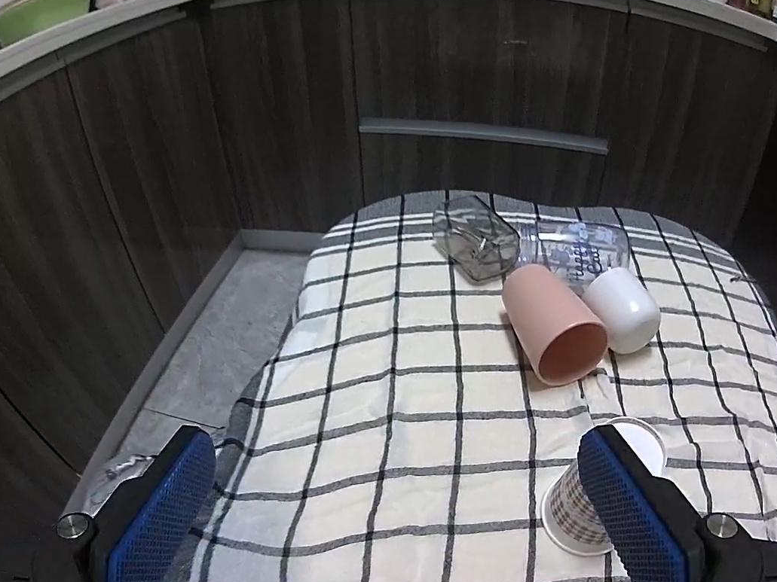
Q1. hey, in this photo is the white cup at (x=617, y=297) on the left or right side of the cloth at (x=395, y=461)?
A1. Right.

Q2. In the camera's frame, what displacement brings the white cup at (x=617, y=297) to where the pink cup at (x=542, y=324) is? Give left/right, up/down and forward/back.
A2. 0.087 metres to the left; 0.023 metres down; 0.026 metres back.

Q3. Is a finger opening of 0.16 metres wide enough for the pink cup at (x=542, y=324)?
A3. Yes.

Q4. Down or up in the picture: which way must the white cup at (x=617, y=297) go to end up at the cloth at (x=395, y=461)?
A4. Down.

